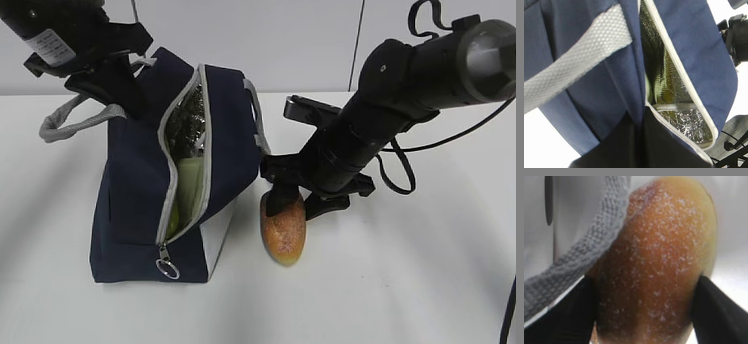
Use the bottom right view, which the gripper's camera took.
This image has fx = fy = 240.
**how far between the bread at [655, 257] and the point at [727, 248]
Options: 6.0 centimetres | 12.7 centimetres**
6.0 centimetres

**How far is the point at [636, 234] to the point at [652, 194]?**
2.2 centimetres

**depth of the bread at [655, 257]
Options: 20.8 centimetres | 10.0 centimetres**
10.0 centimetres

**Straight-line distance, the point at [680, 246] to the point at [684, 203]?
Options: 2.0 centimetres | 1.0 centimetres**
2.0 centimetres

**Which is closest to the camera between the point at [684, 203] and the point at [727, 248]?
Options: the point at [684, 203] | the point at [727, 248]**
the point at [684, 203]

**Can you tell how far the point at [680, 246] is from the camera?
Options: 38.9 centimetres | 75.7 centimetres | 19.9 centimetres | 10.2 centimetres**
10.2 centimetres

